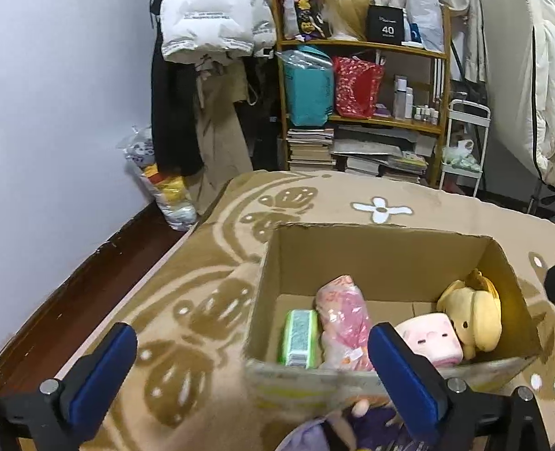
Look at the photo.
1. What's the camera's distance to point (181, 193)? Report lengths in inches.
It's about 45.1 in away.
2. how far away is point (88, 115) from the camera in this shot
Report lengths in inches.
Approximately 32.9 in.
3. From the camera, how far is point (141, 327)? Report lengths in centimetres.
Around 30.7 cm.
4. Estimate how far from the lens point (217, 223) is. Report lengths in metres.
It's roughly 0.505 m from the lens.
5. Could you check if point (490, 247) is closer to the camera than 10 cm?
no
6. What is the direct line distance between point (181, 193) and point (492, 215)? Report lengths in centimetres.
Approximately 109.8 cm.
